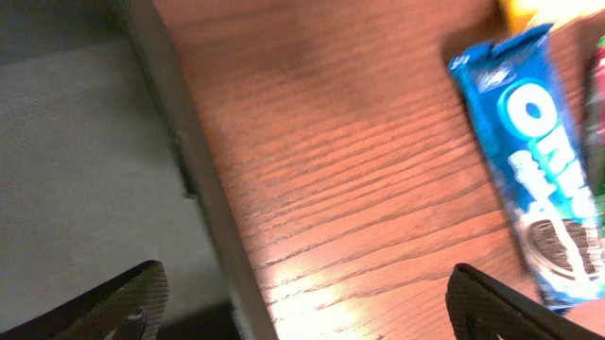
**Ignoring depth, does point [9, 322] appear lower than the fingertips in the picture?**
yes

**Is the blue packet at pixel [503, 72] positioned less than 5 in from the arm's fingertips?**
no

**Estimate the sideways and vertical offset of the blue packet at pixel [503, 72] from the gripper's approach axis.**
4.4 in to the right, 1.8 in up

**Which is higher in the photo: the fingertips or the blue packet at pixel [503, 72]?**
the blue packet at pixel [503, 72]

